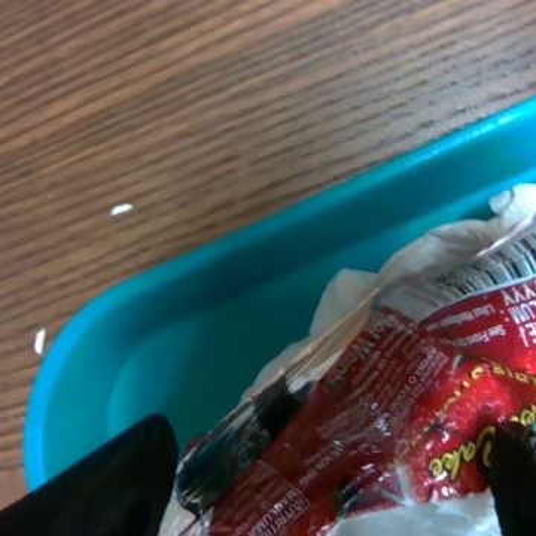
- For alignment with the tray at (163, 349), is a left correction of the hand required? Reply YES or NO.
= YES
- Determine if the end effector, advanced 0.086 m along its pointing direction, would still be short of the tray. Reply YES or NO.
= NO
